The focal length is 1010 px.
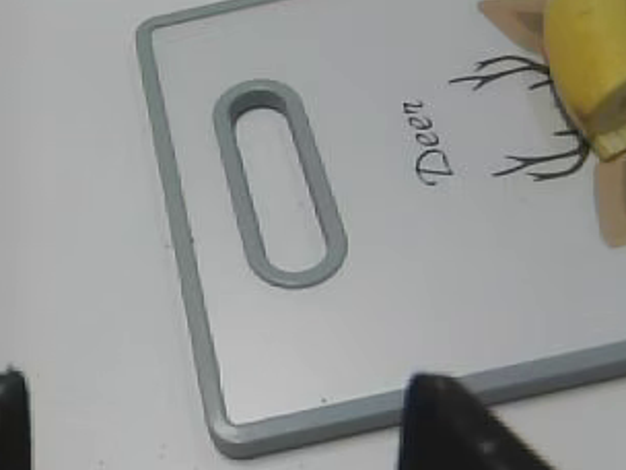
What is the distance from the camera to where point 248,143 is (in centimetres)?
42.3

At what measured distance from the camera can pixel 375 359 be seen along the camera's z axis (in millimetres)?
359

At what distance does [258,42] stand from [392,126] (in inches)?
3.06

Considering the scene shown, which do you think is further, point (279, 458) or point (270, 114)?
point (270, 114)

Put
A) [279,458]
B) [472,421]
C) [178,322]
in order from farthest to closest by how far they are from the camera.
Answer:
1. [178,322]
2. [279,458]
3. [472,421]

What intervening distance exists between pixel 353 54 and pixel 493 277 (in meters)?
0.125

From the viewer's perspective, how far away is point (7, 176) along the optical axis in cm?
41.9

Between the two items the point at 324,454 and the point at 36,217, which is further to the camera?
the point at 36,217

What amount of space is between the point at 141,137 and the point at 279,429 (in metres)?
0.152

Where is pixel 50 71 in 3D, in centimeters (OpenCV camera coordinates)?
(-12.1, -7.6, 45.5)

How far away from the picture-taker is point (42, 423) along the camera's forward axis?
354mm

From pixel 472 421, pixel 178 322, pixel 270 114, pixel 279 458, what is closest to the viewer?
pixel 472 421

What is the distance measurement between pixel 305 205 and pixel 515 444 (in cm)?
30.0

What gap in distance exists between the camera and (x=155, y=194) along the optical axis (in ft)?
1.349

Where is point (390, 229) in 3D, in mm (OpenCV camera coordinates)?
(29, -2, 391)

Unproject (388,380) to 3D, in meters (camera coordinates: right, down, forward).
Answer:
(0.025, 0.050, 0.355)

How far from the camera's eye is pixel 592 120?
399mm

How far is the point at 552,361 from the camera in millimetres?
357

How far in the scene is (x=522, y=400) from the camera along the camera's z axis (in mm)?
358

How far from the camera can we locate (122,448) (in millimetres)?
348

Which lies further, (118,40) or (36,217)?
(118,40)

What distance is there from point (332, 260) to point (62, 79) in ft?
0.532

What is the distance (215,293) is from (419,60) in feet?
0.465
